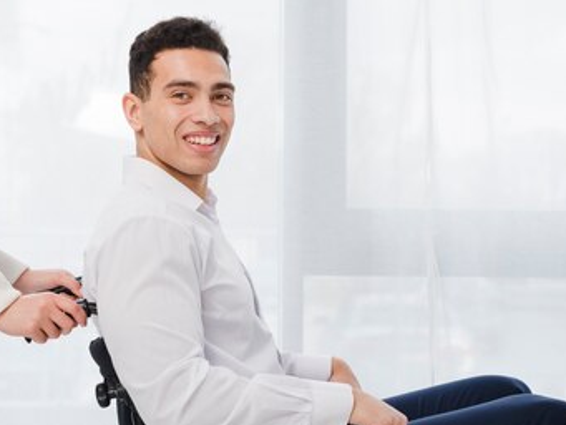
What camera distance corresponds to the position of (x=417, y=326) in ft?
8.78

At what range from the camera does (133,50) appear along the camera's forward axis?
1712 millimetres

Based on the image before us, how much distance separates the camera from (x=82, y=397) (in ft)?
8.72

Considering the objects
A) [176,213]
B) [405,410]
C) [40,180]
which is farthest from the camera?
[40,180]

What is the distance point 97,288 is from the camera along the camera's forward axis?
1.48 meters

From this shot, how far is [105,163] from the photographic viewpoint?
2637mm

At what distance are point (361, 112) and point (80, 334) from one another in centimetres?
87

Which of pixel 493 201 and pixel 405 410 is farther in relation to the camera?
pixel 493 201

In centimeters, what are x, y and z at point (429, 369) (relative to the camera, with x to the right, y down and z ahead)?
(36, 38, 268)

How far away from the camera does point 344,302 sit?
2668 mm

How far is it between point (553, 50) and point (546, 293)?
0.61 metres

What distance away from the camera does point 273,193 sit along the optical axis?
2660 mm

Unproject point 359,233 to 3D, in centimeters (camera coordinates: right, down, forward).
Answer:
(19, 5, 266)

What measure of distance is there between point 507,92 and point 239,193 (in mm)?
713

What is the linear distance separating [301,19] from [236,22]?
0.53 ft

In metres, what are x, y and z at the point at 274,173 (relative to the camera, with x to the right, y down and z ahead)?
(-0.02, -0.10, 2.66)

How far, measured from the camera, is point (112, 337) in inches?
57.1

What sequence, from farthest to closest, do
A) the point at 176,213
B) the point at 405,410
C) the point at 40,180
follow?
the point at 40,180
the point at 405,410
the point at 176,213

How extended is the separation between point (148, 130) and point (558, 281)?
140 centimetres

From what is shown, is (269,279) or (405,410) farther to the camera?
(269,279)

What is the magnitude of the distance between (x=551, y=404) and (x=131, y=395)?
591 millimetres

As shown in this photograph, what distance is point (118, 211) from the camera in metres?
1.53

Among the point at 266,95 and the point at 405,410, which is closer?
the point at 405,410
